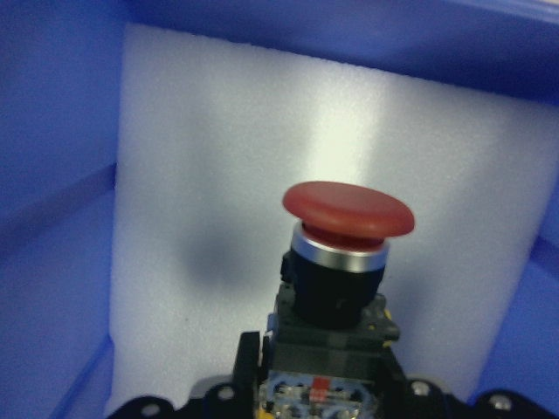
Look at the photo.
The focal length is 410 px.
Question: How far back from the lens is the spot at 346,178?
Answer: I'd say 16.6 centimeters.

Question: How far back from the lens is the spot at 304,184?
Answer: I'd say 13.5 centimeters.

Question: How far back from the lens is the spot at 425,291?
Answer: I'd say 18.1 centimeters.

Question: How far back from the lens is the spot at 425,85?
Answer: I'd say 15.6 centimeters.

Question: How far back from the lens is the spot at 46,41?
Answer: I'd say 10.5 centimeters.

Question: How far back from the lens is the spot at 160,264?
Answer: I'd say 17.7 centimeters.

